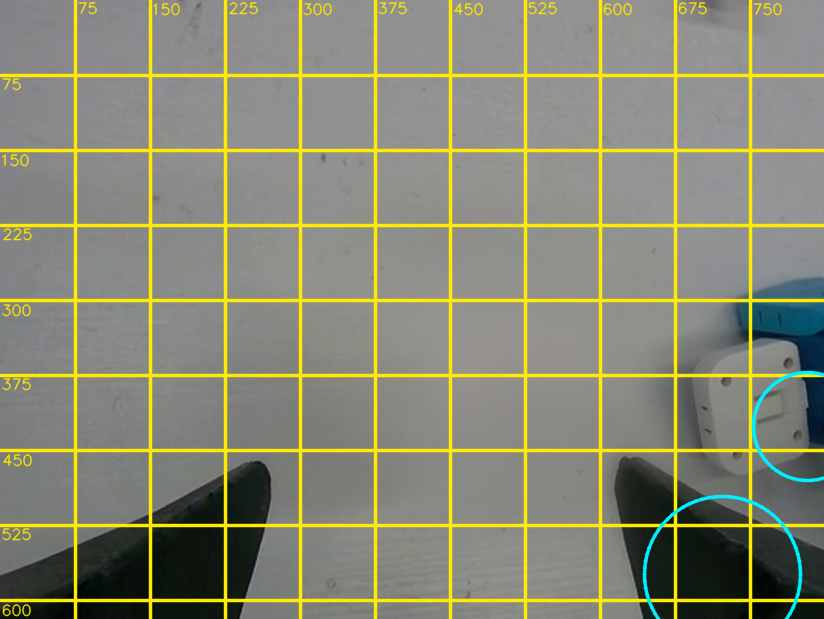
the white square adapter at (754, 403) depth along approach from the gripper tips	10.7 centimeters
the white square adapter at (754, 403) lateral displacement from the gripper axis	15.1 centimeters right
